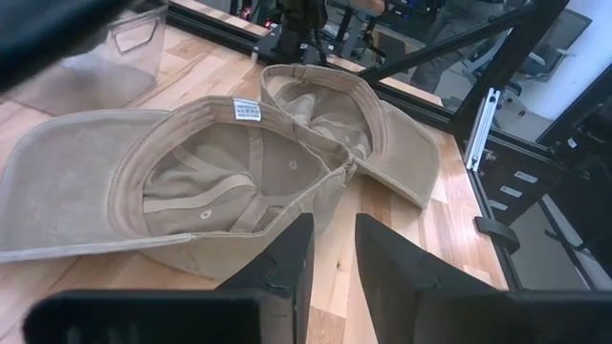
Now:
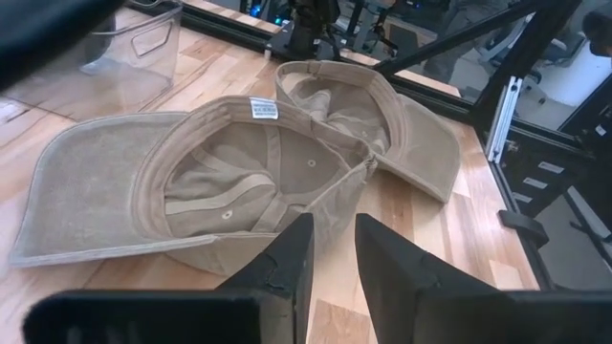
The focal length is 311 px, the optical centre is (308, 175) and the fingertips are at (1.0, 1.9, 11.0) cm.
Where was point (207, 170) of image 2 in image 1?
[187, 169]
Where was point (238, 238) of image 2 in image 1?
[215, 237]
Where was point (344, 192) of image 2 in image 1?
[323, 195]
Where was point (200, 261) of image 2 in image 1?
[176, 260]
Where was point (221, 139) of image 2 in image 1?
[203, 138]
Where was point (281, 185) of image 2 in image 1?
[262, 187]
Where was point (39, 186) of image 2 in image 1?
[11, 180]
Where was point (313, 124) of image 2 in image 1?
[295, 127]
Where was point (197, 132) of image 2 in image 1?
[179, 131]
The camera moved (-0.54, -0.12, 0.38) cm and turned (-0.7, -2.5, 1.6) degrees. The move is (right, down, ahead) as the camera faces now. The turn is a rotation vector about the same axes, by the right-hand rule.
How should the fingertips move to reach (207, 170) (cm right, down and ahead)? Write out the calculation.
In image 1: (187, 169)
Lens distortion: small
Corrected for the turn = (187, 169) rotated by (0.7, 2.5, -1.6) degrees = (202, 168)
Shift in x = 202 − 207 = -5 px, too small to triangulate
Depth by eye ≈ 30.8 cm
Right of the camera = (x − centre x) × depth ÷ focal length = (207 − 308) × 30.8 ÷ 311 = -10.0 cm
Down from the camera = (y − centre y) × depth ÷ focal length = (170 − 175) × 30.8 ÷ 311 = -0.5 cm
From the fingertips = (right, down, depth) − fingertips = (-10.0, -0.5, 30.8) − (1.0, 1.9, 11.0) = (-11.0, -2.4, 19.8) cm
Between the fingers? no
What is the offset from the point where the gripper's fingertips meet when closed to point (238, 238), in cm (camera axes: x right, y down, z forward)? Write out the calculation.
In image 1: (215, 237)
Lens distortion: small
Corrected for the turn = (215, 237) rotated by (0.7, 2.5, -1.6) degrees = (231, 235)
Shift in x = 231 − 238 = -7 px, too small to triangulate
Depth by eye ≈ 21.3 cm
Right of the camera = (x − centre x) × depth ÷ focal length = (238 − 308) × 21.3 ÷ 311 = -4.8 cm
Down from the camera = (y − centre y) × depth ÷ focal length = (238 − 175) × 21.3 ÷ 311 = 4.3 cm
From the fingertips = (right, down, depth) − fingertips = (-4.8, 4.3, 21.3) − (1.0, 1.9, 11.0) = (-5.8, 2.4, 10.3) cm
Between the fingers? no
